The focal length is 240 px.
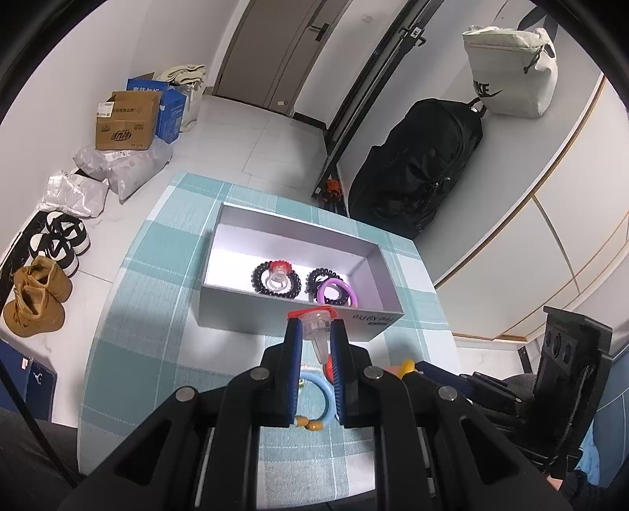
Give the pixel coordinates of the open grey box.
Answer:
(291, 311)

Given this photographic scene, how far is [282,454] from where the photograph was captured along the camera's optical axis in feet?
0.481

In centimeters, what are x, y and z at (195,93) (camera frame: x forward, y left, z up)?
(97.3, 66.8, 98.2)

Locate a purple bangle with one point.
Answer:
(338, 289)

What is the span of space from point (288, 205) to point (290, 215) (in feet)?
0.082

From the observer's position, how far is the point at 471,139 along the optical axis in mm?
417

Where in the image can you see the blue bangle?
[319, 397]

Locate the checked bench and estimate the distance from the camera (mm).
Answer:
[130,315], 160 mm

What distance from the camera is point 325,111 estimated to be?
6.681 feet

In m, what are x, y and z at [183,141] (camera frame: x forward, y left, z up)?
(1.090, 0.738, 0.716)

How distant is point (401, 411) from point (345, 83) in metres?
2.517

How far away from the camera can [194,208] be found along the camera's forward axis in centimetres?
26.9

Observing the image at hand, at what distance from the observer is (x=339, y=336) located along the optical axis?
10.1 cm

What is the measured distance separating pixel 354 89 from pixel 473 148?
1.708 metres

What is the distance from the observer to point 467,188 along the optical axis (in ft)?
1.583

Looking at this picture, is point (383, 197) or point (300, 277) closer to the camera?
point (300, 277)

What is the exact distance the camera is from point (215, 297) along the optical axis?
15.9cm

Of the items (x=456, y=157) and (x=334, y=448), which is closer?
(x=334, y=448)

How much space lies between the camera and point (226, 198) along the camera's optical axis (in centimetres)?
30.8

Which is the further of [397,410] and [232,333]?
[232,333]

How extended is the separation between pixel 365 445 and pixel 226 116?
2.049 m
